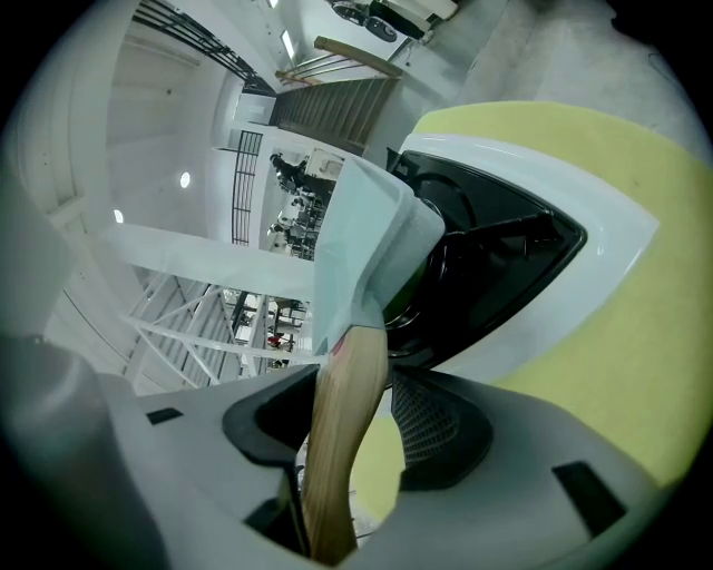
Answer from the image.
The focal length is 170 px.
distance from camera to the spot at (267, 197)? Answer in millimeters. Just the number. 6116
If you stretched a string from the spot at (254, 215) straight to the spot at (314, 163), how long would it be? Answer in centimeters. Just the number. 504.6
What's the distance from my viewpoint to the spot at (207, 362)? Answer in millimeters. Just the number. 1065
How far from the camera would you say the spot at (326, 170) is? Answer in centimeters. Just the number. 289.7
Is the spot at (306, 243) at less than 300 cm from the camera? No
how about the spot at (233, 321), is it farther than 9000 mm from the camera No
